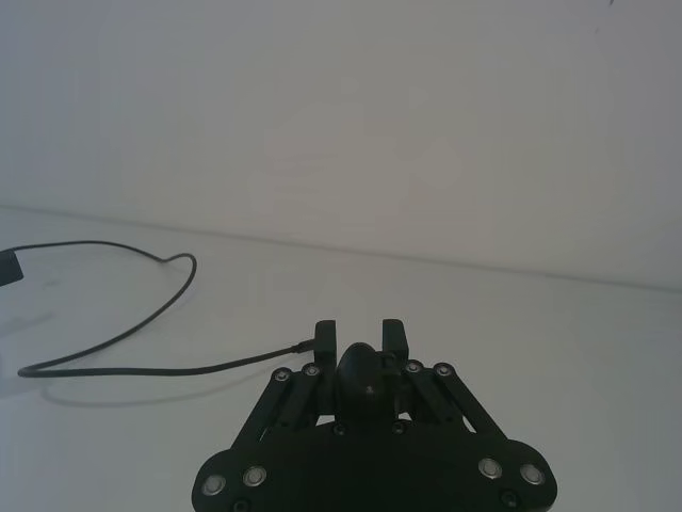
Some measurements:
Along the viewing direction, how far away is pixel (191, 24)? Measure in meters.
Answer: 0.539 meters
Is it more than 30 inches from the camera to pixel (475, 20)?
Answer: no
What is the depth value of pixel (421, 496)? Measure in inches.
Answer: 3.7 inches
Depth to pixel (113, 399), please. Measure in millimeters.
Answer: 357 millimeters
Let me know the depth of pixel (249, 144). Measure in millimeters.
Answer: 597 millimeters
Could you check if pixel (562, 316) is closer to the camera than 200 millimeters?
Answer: no
